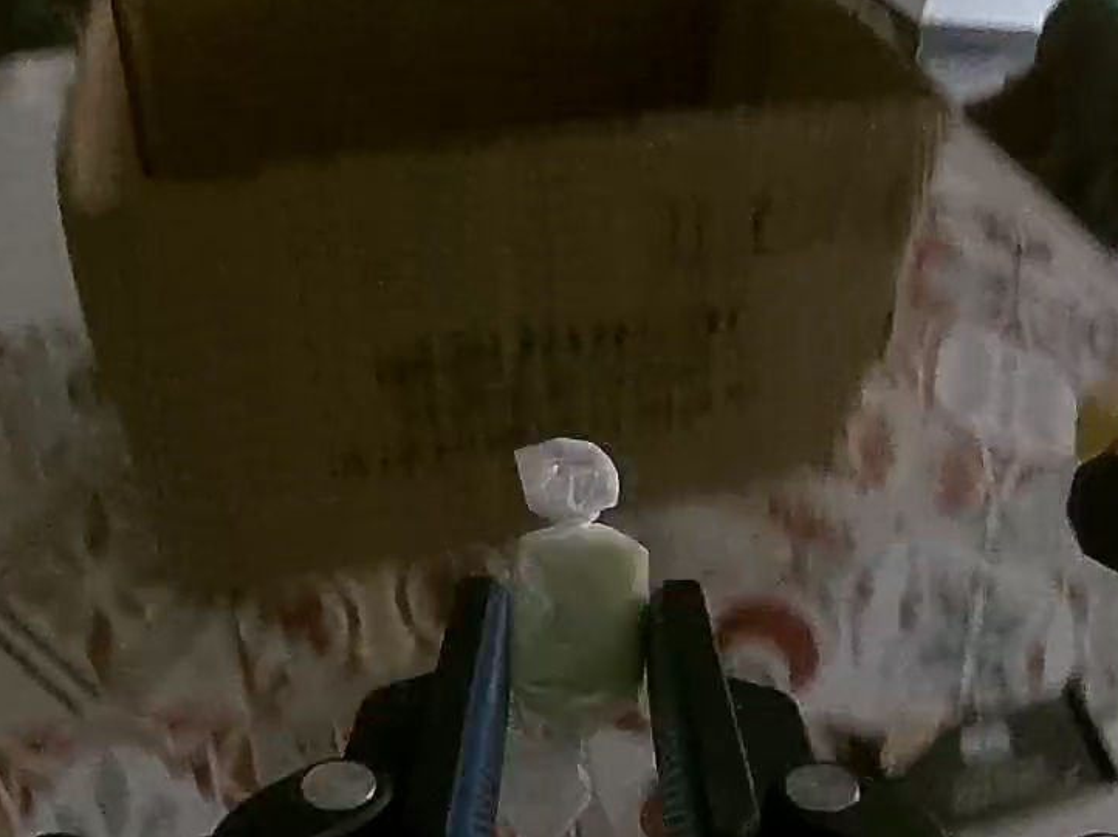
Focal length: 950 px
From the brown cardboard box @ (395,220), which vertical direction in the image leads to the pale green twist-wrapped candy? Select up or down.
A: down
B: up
A
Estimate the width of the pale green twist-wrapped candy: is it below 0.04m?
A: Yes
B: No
A
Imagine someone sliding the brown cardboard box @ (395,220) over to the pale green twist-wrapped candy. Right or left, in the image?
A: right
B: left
A
